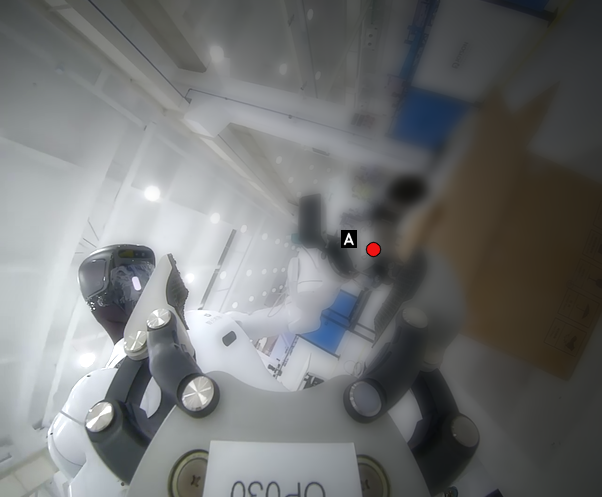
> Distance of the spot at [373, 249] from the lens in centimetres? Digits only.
31.7
